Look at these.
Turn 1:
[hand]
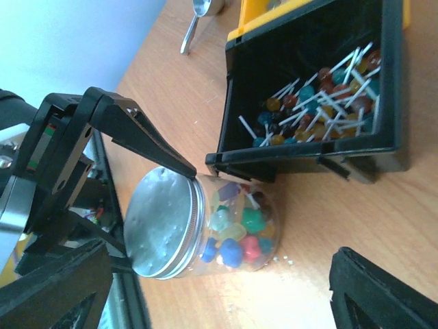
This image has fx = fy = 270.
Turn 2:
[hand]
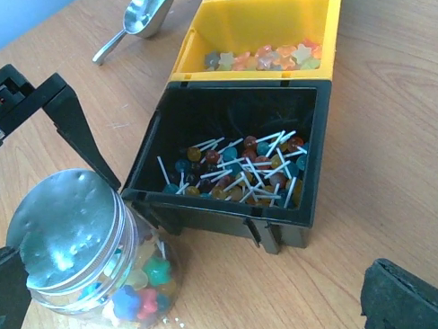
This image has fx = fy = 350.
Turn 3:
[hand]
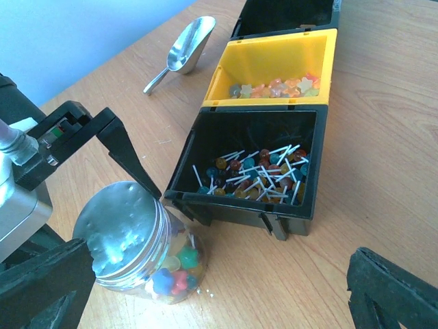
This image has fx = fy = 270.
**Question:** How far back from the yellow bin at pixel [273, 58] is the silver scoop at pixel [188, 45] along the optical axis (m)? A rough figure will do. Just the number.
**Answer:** 0.12

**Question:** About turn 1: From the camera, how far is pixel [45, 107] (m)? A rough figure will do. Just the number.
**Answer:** 0.15

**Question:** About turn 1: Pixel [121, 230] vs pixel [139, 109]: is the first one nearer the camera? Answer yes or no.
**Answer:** No

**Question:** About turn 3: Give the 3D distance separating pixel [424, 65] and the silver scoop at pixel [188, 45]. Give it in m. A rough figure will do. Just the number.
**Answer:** 0.36

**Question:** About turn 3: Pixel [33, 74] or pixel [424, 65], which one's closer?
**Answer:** pixel [424, 65]

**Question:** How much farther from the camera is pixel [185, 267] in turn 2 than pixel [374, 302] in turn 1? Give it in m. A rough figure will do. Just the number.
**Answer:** 0.24

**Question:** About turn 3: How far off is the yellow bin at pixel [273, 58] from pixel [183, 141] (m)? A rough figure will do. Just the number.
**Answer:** 0.18

